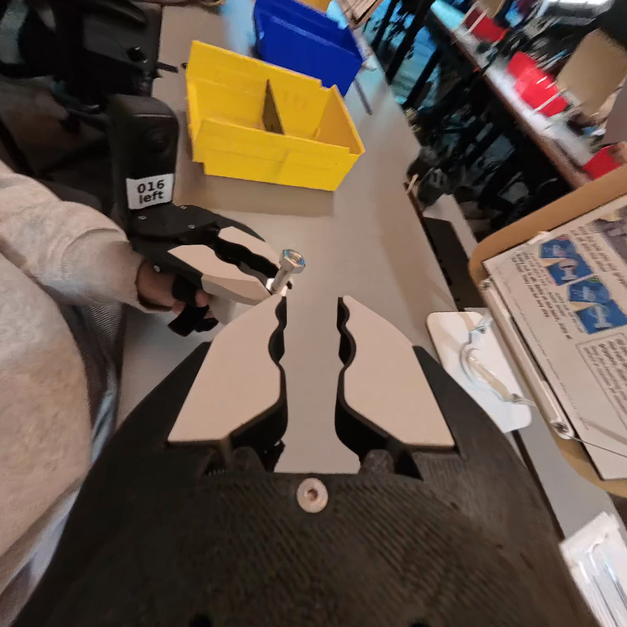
Find the depth of point [612, 530]. [mm] Somewhere near 443 millimetres.
Which one is closer up, point [123, 202] or point [511, 83]? That's point [123, 202].
Is point [170, 537] nearer to the point the photo was taken from than point [475, 214]? (yes/no) Yes
Tell me the distance between point [170, 537] and point [123, 202]. [mm] Somewhere around 262 millimetres.
Is the distance from the camera to point [486, 338] greater than the distance to point [471, 171]? (yes/no) No
What's the 3D distance point [471, 171] to point [612, 530]? [mm] Approximately 2876 millimetres.
